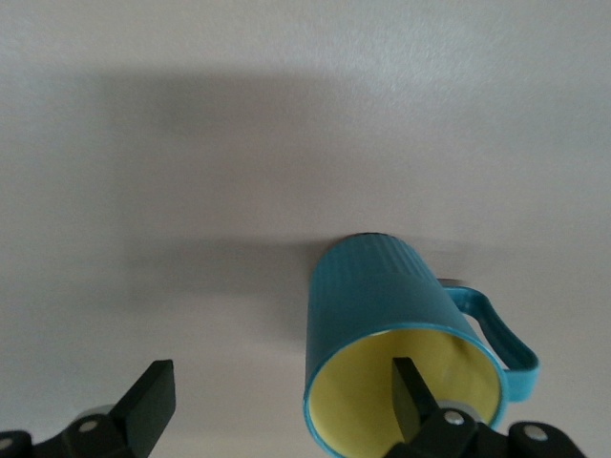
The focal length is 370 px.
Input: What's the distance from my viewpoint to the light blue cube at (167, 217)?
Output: Light blue cube not visible
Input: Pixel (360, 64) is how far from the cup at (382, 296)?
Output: 11.6 centimetres
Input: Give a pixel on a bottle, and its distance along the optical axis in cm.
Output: Not in frame
